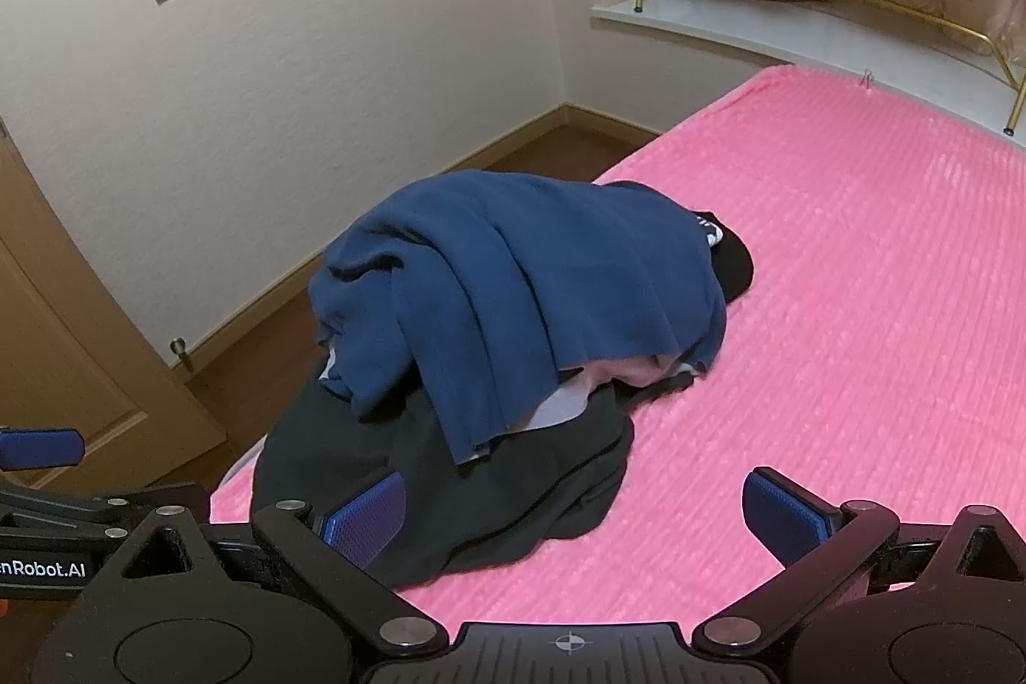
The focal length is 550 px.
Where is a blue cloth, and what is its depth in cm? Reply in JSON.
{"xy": [494, 283], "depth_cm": 46.7}
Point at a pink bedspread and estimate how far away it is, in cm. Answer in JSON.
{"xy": [897, 333], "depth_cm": 59.0}
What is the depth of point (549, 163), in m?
1.909
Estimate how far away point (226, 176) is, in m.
1.297
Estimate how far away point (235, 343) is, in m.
1.581
